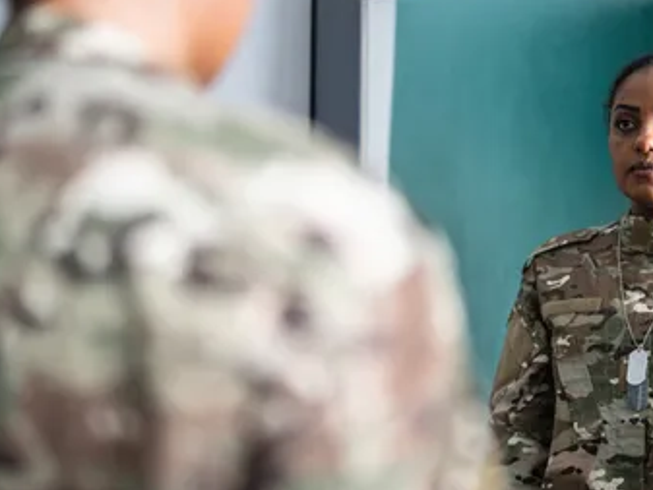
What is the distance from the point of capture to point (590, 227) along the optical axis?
1.07 m

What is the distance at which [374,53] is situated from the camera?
3.88 feet

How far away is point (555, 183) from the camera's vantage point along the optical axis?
106 centimetres

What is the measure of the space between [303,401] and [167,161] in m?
0.08

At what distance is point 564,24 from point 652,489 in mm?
407

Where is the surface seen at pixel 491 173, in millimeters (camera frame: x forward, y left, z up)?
(1095, -149, 65)

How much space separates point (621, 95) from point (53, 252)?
2.58 feet

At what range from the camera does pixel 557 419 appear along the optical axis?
1.05m

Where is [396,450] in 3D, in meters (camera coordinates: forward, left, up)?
(0.33, -0.02, -0.06)

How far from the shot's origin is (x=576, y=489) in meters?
1.03

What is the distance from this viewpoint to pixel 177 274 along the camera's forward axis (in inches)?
13.1

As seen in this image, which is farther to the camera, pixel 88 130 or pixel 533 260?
pixel 533 260

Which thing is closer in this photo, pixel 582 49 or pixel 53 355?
pixel 53 355

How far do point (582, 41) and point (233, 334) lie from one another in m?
0.79

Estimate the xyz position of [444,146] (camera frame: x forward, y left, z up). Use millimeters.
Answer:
(1117, -109, 91)

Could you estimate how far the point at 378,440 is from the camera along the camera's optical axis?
33 cm

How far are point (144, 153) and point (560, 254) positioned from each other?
0.77 m

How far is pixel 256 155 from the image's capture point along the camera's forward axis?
0.34 metres

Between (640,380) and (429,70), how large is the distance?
34 centimetres

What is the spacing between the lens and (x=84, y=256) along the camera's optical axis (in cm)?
34
